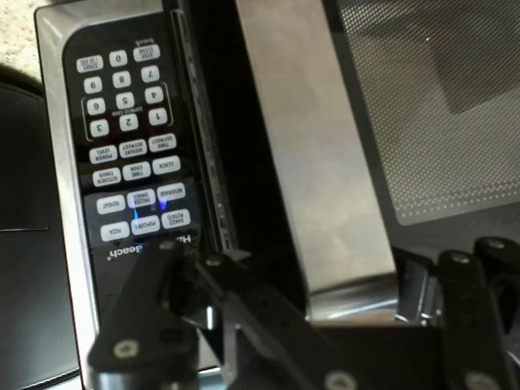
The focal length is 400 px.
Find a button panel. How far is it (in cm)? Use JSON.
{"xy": [128, 141], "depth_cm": 25.2}
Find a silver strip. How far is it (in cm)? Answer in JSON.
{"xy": [317, 151], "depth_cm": 14.3}
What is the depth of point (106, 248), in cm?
24.1
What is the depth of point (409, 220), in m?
0.23
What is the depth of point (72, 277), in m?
0.24
